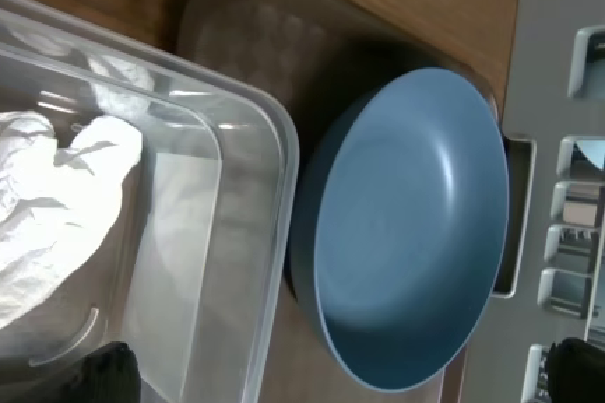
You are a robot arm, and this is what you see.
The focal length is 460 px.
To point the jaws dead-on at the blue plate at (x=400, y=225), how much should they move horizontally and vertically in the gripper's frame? Shift 1.8 inches to the right and 3.6 inches down.
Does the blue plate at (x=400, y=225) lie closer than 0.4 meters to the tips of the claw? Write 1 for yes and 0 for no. 1
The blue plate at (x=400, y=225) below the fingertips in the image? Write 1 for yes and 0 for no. 0.
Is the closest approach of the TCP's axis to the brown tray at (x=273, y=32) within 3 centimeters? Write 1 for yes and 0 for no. 0
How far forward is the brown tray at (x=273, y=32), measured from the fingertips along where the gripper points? 7.4 inches from the fingertips.
